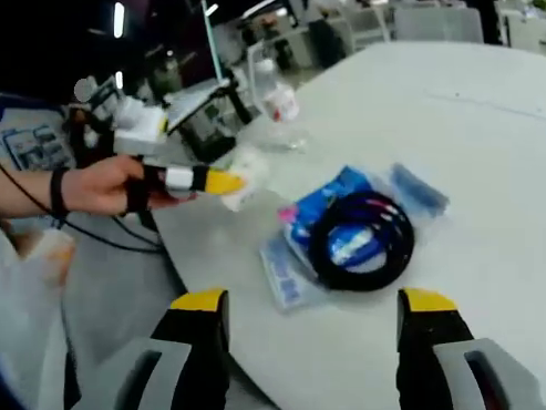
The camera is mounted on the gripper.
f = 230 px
(1) In three-dimensional space, how far apart are pixel <358, 252> and the thin white strip @ <490, 104> (millimeters)? Answer in JSON.
Solution: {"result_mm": 403}
(2) Work out how far the thin white strip @ <490, 104> is from the camera's viewpoint. I need it in millimeters. Answer in JSON.
Solution: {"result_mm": 272}
(3) depth of pixel <423, 319>
I need it in millimeters. Answer in JSON.
Solution: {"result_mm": 65}
(4) whats closer to the camera the cup @ <247, 167> or pixel <456, 40>
Answer in JSON.
Solution: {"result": "cup @ <247, 167>"}
(5) I'd like the distance from the camera to pixel <273, 90>. I need it in millimeters. Answer in JSON.
Solution: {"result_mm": 370}
(6) distance pixel <456, 40> and the cup @ <247, 167>
I need it in millimeters. Answer in JSON.
Solution: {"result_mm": 1057}
